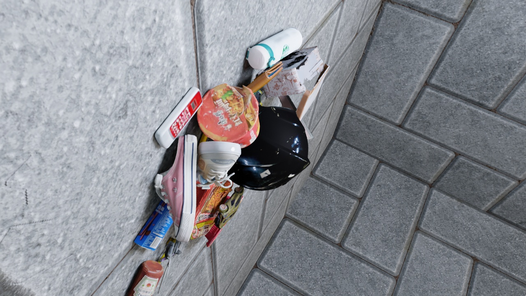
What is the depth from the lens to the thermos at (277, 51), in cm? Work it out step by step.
Edges: (248, 63), (301, 34)
Real size across the line of sight ~ 16.0 cm
Size in pixels = sqrt((301 - 248)**2 + (63 - 34)**2) = 60 px
Focal length ~ 380 px
Depth = focal length * real size / size in pixels = 380 * 16.0 / 60 = 101.3 cm
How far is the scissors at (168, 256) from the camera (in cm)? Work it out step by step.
Edges: (180, 242), (157, 293)
Real size across the line of sight ~ 15.5 cm
Size in pixels = sqrt((180 - 157)**2 + (293 - 242)**2) = 56 px
Depth = focal length * real size / size in pixels = 380 * 15.5 / 56 = 105.2 cm
